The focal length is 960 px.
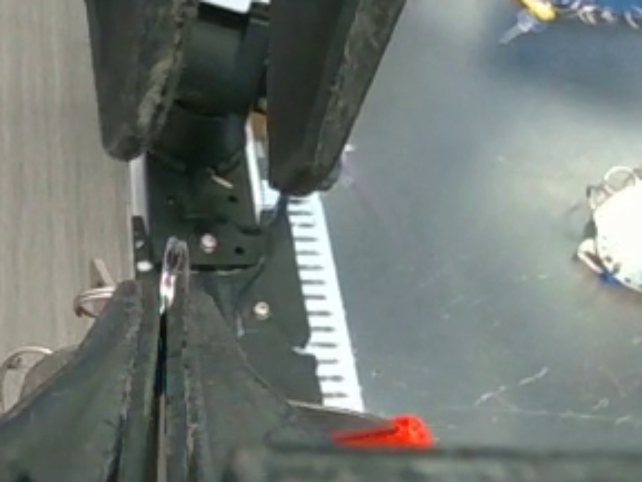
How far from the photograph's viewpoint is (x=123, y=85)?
13.2 centimetres

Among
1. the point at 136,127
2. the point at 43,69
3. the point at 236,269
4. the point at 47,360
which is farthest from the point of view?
the point at 43,69

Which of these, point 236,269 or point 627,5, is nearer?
point 236,269

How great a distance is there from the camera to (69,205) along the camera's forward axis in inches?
23.89

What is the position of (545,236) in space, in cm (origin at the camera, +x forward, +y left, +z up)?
(68.8, -14.9, 0.4)

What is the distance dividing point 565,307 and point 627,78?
0.243 meters

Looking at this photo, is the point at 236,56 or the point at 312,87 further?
the point at 236,56

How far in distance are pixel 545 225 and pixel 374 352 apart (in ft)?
0.563

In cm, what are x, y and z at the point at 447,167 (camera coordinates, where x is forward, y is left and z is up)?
(70.3, -8.7, 5.3)

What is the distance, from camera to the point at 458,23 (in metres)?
0.797

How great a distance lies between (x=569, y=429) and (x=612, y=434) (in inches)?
1.02

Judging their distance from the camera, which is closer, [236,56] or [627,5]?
[236,56]

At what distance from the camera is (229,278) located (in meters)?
0.600

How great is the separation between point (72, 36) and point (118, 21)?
59.0 centimetres

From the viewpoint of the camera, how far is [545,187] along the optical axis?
0.714 metres

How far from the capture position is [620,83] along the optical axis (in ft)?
2.625

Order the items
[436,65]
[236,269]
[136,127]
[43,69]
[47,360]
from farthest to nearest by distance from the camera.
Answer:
[436,65] → [43,69] → [236,269] → [47,360] → [136,127]

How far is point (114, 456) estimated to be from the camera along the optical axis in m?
0.080

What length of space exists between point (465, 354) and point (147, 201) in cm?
22.1

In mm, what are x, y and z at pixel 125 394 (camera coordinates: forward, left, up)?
(96, 20, -15)

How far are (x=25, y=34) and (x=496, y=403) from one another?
1.356 feet

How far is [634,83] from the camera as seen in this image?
0.804 meters

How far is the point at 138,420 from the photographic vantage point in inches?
3.64
